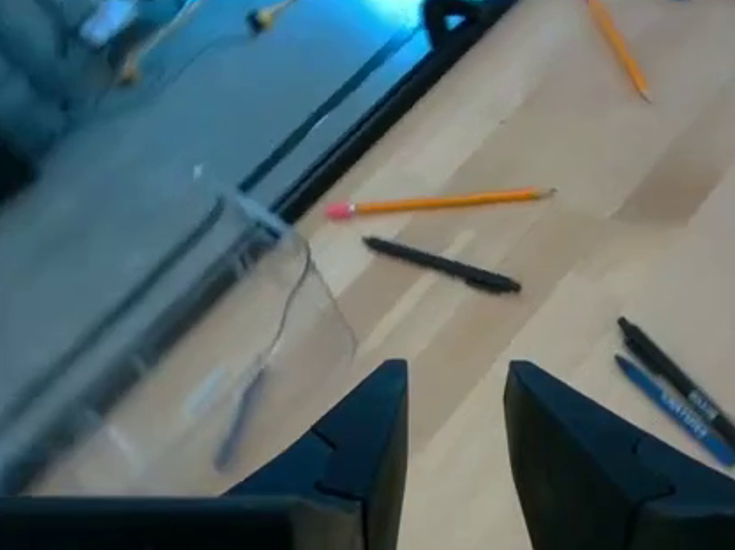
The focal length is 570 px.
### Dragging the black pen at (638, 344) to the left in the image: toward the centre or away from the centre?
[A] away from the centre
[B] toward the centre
[B] toward the centre

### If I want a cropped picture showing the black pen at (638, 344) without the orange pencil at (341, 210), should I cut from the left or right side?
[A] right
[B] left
[B] left

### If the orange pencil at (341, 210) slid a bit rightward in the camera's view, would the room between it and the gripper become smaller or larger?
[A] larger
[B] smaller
[B] smaller

